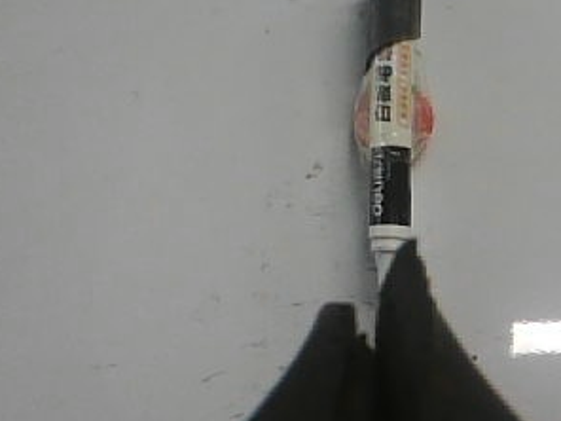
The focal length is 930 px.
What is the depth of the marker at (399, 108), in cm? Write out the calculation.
Real size ≈ 1.8 cm
Edge pixels: (368, 108), (417, 108)
Size in pixels = 417 − 368 = 49 px
Distance from the camera = focal length × real size / size in pixels = 930 × 1.8 / 49 = 34.2 cm
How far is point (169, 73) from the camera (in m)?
0.36
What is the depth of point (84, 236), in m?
0.35
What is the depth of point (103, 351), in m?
0.34
